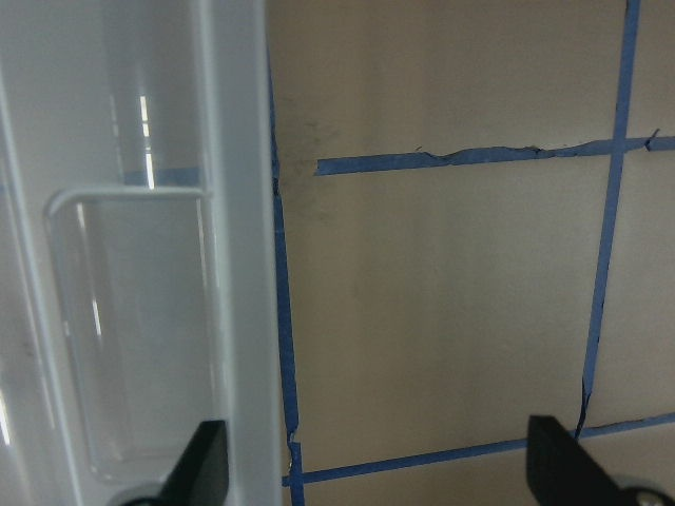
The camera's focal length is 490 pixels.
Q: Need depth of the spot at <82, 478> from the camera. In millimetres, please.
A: about 348 millimetres
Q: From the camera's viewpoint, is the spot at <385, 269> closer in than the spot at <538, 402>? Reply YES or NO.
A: YES
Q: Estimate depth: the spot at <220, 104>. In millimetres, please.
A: about 289 millimetres
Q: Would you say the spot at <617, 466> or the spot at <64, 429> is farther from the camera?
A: the spot at <617, 466>
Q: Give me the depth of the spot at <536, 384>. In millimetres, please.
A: about 389 millimetres
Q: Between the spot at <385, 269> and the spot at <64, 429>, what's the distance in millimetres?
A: about 247 millimetres
